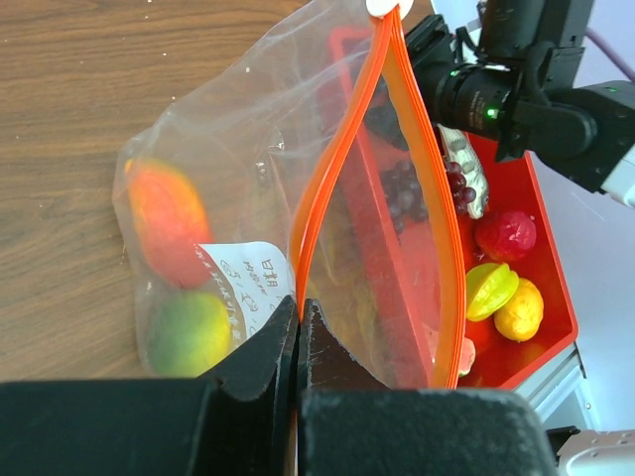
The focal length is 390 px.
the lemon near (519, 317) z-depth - 52 cm
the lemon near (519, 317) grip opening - 5 cm
